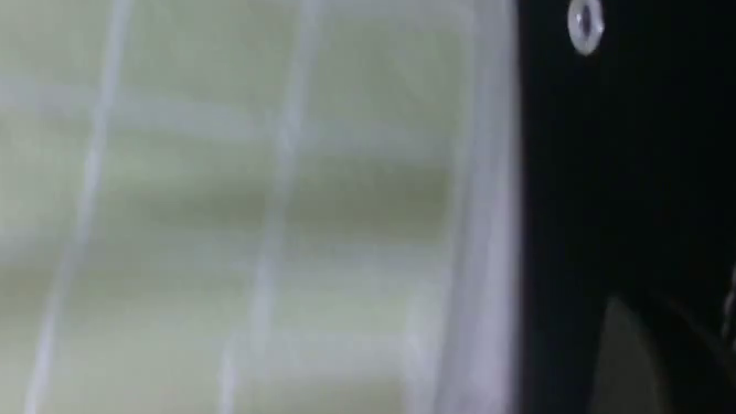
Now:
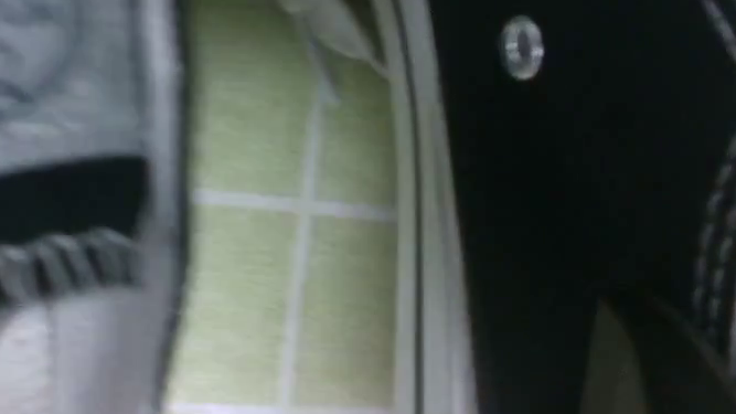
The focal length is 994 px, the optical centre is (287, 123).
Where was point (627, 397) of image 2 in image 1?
on the gripper
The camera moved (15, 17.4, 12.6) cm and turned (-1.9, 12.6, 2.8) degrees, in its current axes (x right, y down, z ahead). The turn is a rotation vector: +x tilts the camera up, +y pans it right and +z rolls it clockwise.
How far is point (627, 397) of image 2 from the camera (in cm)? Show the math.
In image 1: it moves with the camera, so can't triangulate
Depth ≈ 9.8 cm
